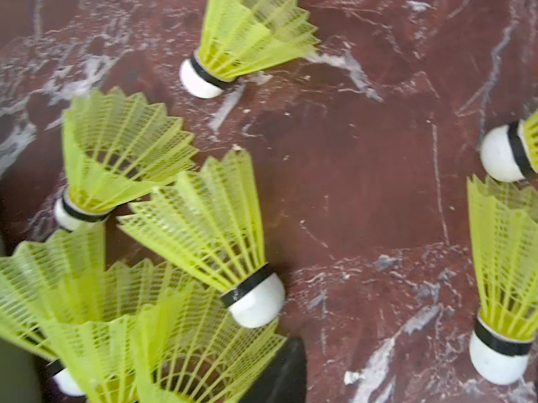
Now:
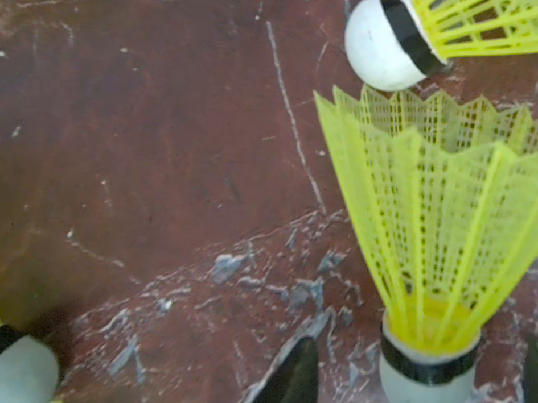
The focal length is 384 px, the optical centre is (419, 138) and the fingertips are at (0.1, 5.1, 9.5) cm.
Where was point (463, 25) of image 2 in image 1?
out of view
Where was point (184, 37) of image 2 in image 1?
[385, 124]
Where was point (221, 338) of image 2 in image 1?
[373, 305]
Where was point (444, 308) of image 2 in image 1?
[518, 308]
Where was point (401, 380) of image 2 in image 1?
[484, 348]
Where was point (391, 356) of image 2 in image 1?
[480, 333]
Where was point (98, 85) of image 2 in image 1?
[333, 141]
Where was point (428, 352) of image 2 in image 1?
[503, 334]
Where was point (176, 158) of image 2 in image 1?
[368, 192]
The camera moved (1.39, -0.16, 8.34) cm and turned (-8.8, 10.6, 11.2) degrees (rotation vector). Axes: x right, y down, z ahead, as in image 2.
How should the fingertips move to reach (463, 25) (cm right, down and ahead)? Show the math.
Same point in image 1: out of view, so can't triangulate
Estimated depth ≈ 9.7 cm
Right of the camera = (x − centre x) × depth / focal length = (463 − 419) × 9.7 / 384 = 1.1 cm
Down from the camera = (y − centre y) × depth / focal length = (25 − 138) × 9.7 / 384 = -2.9 cm
Offset = (right, down, depth) − fingertips = (1.1, -2.9, 9.7) − (0.1, 5.1, 9.5) = (1.0, -8.0, 0.2) cm
Would the fingertips close on that exact spot? no
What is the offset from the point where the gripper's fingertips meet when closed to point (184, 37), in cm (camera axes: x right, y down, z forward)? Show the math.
Same point in image 1: (385, 124)
Lens distortion: small
With the camera's turn undone = (385, 124) rotated by (8.8, -10.6, -11.2) degrees = (302, 77)
Parallax in x = 302 − 184 = 118 px
Pixels from centre = 302 − 419 = -117 px
Depth = (focal length × move right − pixels from centre × move ahead) / parallax = (384 × 1.39 − (-117) × 8.34) / 118 = (533.76 − (-975.78)) / 118 = 1509.54 / 118 = 12.8 cm
Right of the camera ≈ -7.8 cm
Down from the camera ≈ -3.2 cm
Offset = (right, down, depth) − fingertips = (-7.8, -3.2, 12.8) − (0.1, 5.1, 9.5) = (-7.9, -8.3, 3.3) cm
Would the fingertips close on that exact spot? no
